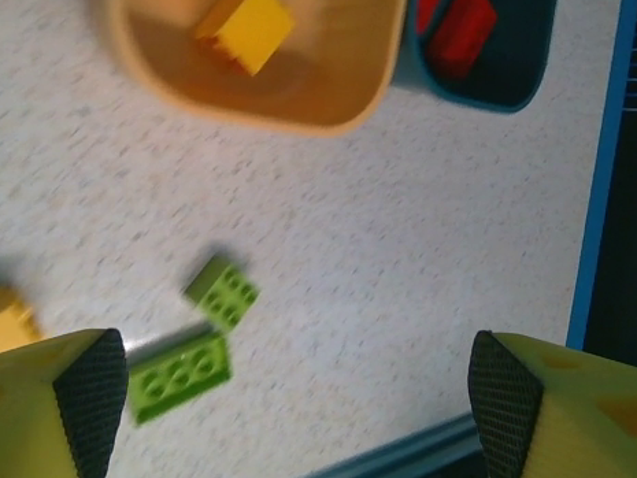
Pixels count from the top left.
Operator: Taking leftward in the camera view as positive, is the sideways position of the green lego seen at x=222, y=292 minus that of the gripper negative or positive?
Robot: positive
Operator: To drag the green lego seen at x=222, y=292 toward the middle of the image, which side of it do you hold, right or left?
Robot: right
